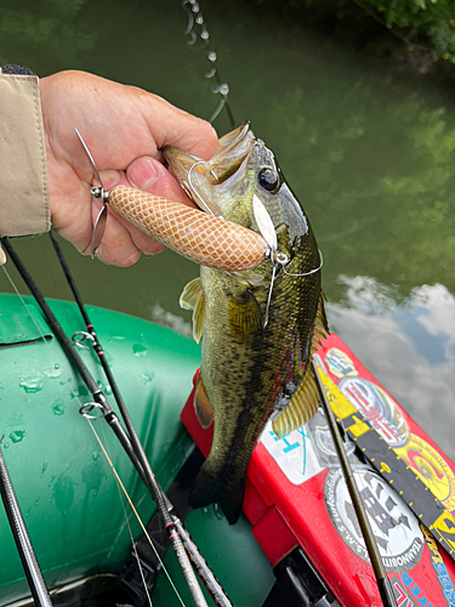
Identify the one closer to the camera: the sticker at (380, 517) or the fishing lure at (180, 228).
fishing lure
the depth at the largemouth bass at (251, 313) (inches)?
13.1
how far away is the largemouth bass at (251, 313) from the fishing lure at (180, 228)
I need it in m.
0.090
